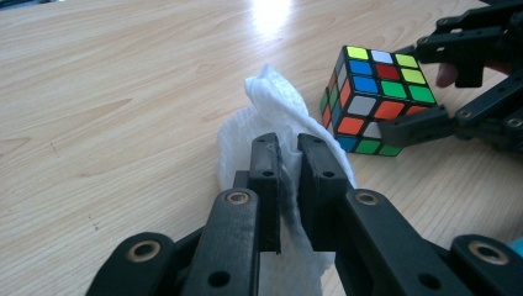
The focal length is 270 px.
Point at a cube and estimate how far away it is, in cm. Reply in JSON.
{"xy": [376, 89], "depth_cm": 16.9}
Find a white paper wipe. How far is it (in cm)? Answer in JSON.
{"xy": [291, 269], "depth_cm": 9.3}
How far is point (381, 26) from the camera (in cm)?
34.9
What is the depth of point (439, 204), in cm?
18.8
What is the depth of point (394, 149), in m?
0.202
